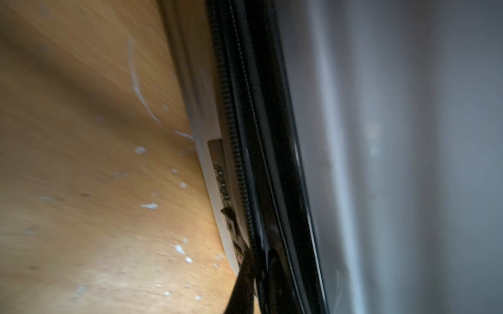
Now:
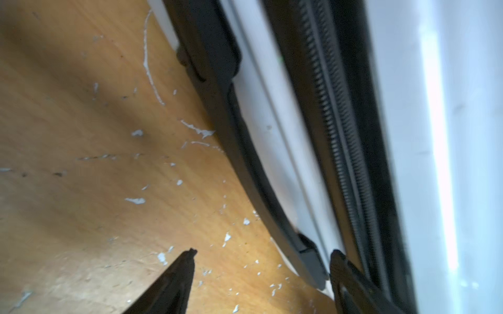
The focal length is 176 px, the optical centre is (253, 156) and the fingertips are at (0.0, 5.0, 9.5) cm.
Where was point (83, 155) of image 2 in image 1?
[101, 176]
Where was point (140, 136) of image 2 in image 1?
[143, 152]
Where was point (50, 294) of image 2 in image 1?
[98, 286]
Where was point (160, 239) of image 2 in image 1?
[175, 234]
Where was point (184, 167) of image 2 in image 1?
[185, 171]
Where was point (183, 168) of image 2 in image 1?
[184, 173]
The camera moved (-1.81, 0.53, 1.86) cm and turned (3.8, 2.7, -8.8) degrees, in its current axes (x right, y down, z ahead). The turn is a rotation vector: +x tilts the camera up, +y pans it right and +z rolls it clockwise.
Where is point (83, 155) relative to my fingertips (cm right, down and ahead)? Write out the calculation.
In image 1: (101, 176)
Lens distortion: small
With the camera's turn undone = (101, 176) rotated by (-3.8, -2.7, 8.8) degrees = (83, 164)
Shift in y = 164 − 155 = 9 px, too small to triangulate
Depth by eye ≈ 11.0 cm
Right of the camera = (x − centre x) × depth ÷ focal length = (83 − 253) × 11.0 ÷ 176 = -10.6 cm
Down from the camera = (y − centre y) × depth ÷ focal length = (155 − 156) × 11.0 ÷ 176 = -0.1 cm
Offset = (right, down, depth) − fingertips = (-10.6, -0.1, 11.0) − (0.0, 5.0, 9.5) = (-10.6, -5.1, 1.5) cm
Would the fingertips close on that exact spot? no
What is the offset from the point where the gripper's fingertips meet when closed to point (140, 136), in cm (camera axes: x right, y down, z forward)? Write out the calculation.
In image 1: (143, 152)
Lens distortion: small, but non-square pixels can throw off triangulation
Depth by eye ≈ 12.9 cm
Right of the camera = (x − centre x) × depth ÷ focal length = (140 − 253) × 12.9 ÷ 176 = -8.3 cm
Down from the camera = (y − centre y) × depth ÷ focal length = (136 − 156) × 12.9 ÷ 176 = -1.5 cm
Offset = (right, down, depth) − fingertips = (-8.3, -1.5, 12.9) − (0.0, 5.0, 9.5) = (-8.3, -6.5, 3.4) cm
Would the fingertips close on that exact spot? no
